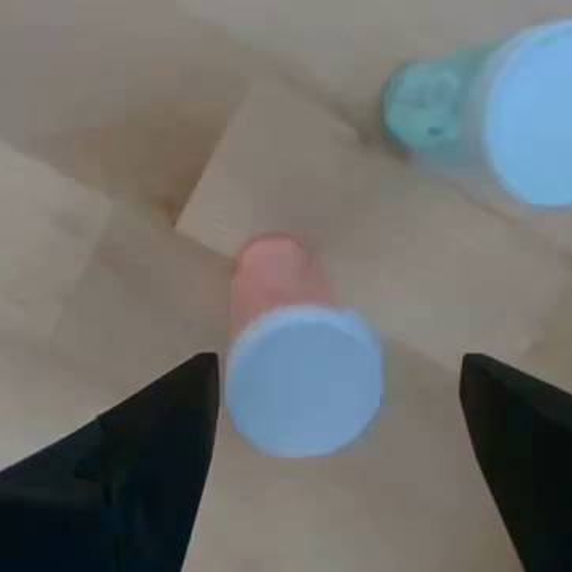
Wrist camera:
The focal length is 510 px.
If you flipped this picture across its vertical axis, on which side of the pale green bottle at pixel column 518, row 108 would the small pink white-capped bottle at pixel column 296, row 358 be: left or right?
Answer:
right
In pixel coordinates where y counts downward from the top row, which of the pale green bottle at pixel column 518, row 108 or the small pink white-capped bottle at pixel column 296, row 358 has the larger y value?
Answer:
the small pink white-capped bottle
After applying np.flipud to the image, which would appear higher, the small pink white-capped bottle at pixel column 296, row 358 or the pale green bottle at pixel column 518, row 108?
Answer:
the small pink white-capped bottle
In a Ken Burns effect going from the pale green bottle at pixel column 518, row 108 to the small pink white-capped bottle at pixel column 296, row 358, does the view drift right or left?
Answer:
left
